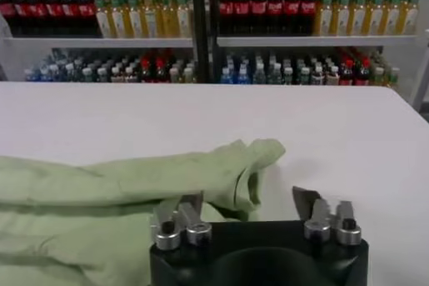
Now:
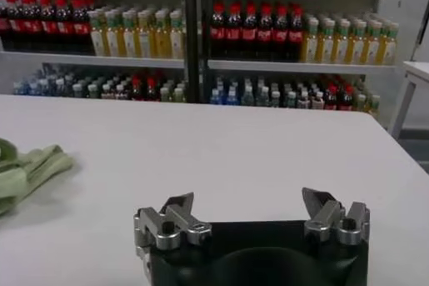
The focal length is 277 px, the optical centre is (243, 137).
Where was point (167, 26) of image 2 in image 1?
[174, 3]
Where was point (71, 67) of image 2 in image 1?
[79, 51]
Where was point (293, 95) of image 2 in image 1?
[307, 71]
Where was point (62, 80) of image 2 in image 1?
[71, 65]
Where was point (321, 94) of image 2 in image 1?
[336, 69]
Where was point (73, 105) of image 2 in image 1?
[81, 90]
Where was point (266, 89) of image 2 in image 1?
[278, 66]
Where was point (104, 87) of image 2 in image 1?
[113, 70]
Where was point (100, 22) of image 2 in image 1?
[105, 3]
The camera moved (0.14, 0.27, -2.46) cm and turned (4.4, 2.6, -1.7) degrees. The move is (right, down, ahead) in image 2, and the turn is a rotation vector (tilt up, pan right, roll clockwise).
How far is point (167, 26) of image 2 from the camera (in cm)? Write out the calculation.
Same point in image 1: (174, 3)
Lens distortion: small
With the camera's turn undone = (174, 3) rotated by (-4.4, -2.6, 1.7) degrees = (167, 25)
Shift in y = 25 - 26 = -1 px, too small to triangulate
Depth ~ 126.9 cm
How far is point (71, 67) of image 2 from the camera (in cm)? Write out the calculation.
Same point in image 1: (79, 51)
Lens distortion: small
With the camera's turn undone = (79, 51) rotated by (-4.4, -2.6, 1.7) degrees = (68, 67)
Shift in x = 68 - 71 = -3 px, too small to triangulate
Depth ~ 156.5 cm
